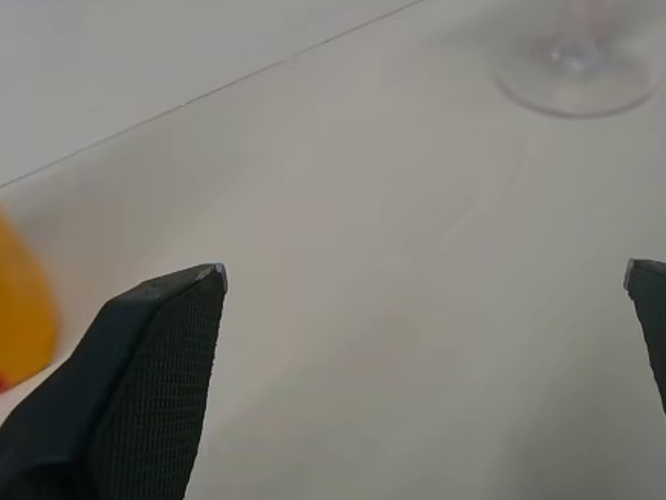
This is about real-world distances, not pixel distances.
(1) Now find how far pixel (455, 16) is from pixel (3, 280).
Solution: Just about 238 mm.
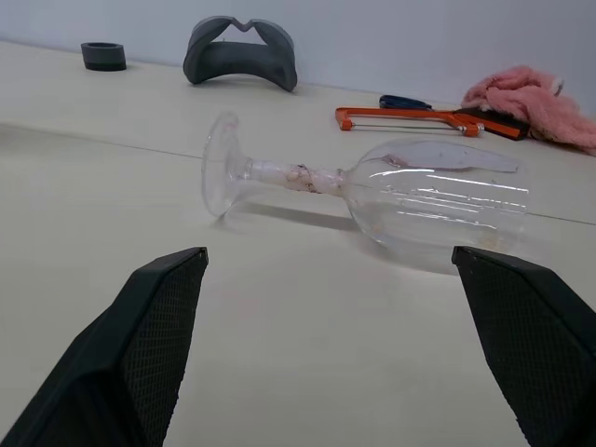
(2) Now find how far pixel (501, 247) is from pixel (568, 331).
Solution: Just about 191 mm.
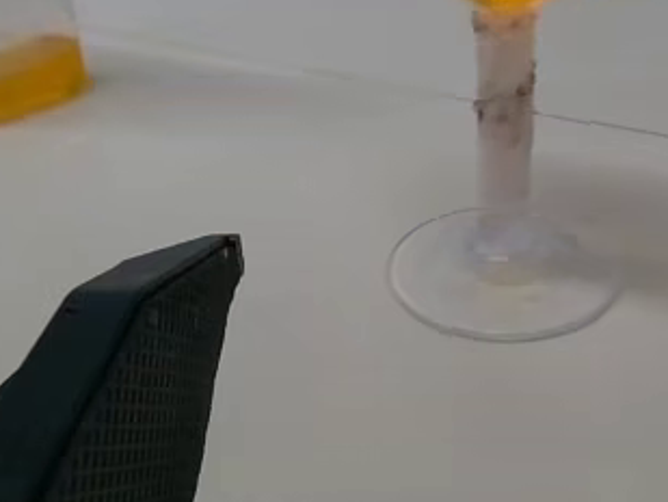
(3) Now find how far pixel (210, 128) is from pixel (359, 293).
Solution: Just about 136 mm.
